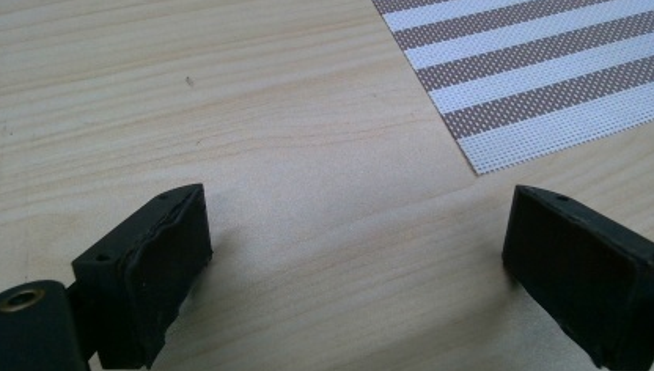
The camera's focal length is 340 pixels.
Out of the spot at pixel column 379, row 263 and the spot at pixel column 521, row 19, which one is the farther away?
The spot at pixel column 521, row 19.
Looking from the camera, how much further away is the spot at pixel column 257, row 115 than the spot at pixel column 587, row 290 in centimeters?
6.1 centimeters.
How much distance separates the camera from the spot at pixel column 32, row 14 in centimeters?
15.0 centimeters.
